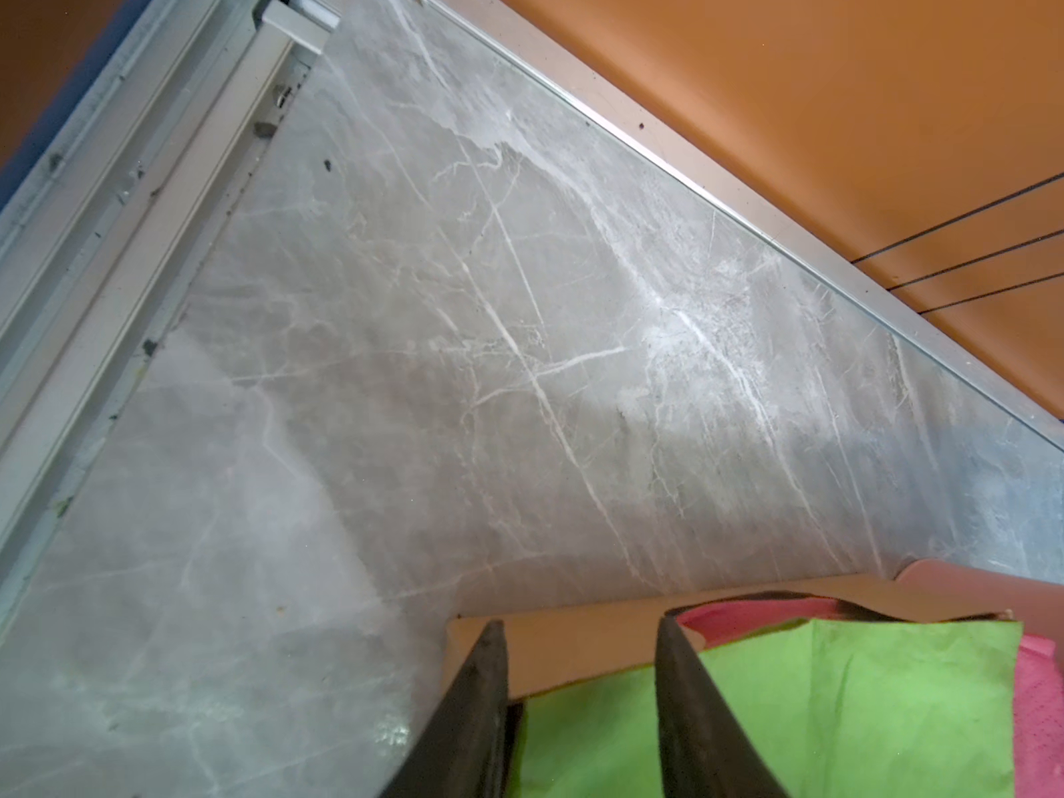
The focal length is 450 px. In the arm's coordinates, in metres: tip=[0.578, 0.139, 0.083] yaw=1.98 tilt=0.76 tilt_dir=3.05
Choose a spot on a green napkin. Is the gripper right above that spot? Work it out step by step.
Green napkin: pixel (872, 710)
Going straight down, the gripper lands at: (498, 584)
Gap right in the image: about 0.107 m
Gap up in the image: about -0.034 m
Image right, in the arm's axes = (cos(yaw), sin(yaw)) = (cos(1.98), sin(1.98)) = (-0.398, 0.917)
Image up, in the arm's axes = (-sin(yaw), cos(yaw)) = (-0.917, -0.398)
Move = gap right * image right + gap up * image up = 0.107 * (-0.398, 0.917) + (-0.034) * (-0.917, -0.398) = (-0.011, 0.112) m
New position = tip + move = (0.578, 0.139) + (-0.011, 0.112) = (0.567, 0.251) m
Distance to move = sqrt((-0.011)^2 + 0.112^2) = 0.113 m
Lined up (within 0.02 m)? 0.113 >= 0.02, so no
